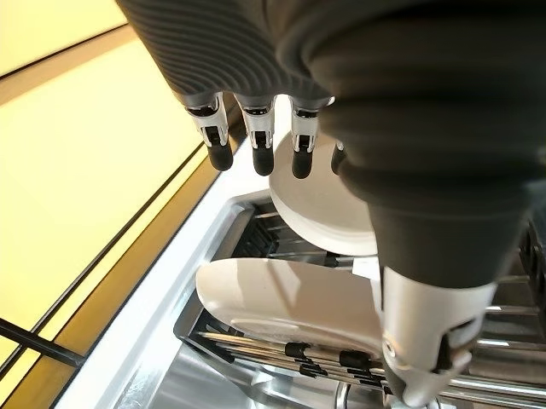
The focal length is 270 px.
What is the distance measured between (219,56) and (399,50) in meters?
0.049

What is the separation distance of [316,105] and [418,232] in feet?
0.274

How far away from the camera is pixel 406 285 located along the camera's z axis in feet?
0.237

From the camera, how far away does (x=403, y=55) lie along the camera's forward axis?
0.046m

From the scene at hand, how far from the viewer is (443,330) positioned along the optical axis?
0.077 metres

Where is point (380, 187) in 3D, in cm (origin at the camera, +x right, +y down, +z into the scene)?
(2.3, -0.7, 6.1)

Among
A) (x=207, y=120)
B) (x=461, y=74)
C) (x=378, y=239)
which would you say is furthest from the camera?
(x=207, y=120)

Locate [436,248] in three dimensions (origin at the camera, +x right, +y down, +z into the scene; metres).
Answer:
(0.036, 0.006, 0.062)

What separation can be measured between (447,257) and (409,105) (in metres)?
0.035

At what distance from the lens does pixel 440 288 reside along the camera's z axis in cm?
6.8

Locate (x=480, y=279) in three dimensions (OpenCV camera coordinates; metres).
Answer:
(0.047, 0.014, 0.064)

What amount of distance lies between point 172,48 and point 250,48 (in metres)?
0.022

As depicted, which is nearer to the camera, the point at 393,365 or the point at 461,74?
the point at 461,74

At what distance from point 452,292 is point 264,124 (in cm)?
12.5

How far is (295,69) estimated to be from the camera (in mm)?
65

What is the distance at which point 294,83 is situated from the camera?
0.084 m

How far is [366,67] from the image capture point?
0.050m

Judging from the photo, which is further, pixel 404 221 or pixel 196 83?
pixel 196 83

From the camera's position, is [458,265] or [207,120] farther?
[207,120]

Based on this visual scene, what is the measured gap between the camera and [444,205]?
5.6 centimetres

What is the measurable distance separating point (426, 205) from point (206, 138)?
0.411 ft

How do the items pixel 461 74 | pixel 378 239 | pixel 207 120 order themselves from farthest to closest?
pixel 207 120
pixel 378 239
pixel 461 74

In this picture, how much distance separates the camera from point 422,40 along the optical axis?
4.4 cm
